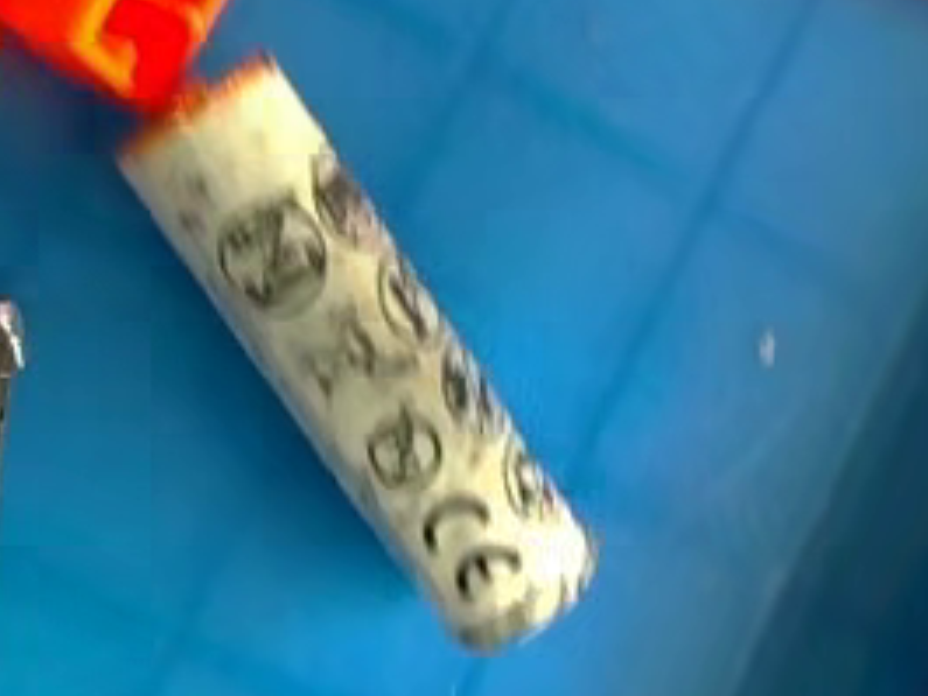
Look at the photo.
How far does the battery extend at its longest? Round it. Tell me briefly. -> Approximately 5 centimeters.
